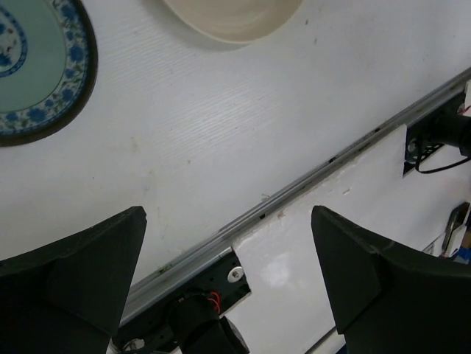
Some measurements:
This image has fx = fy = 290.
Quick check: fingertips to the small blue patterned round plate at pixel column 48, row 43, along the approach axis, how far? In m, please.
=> 0.142 m
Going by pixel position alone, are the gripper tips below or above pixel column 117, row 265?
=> Above
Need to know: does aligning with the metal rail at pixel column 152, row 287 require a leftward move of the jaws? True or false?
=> True
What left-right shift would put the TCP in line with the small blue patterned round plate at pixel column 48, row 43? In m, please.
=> Left 0.142 m
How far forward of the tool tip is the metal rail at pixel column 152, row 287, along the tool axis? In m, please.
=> 0.048 m
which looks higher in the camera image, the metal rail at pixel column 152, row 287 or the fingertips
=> The fingertips
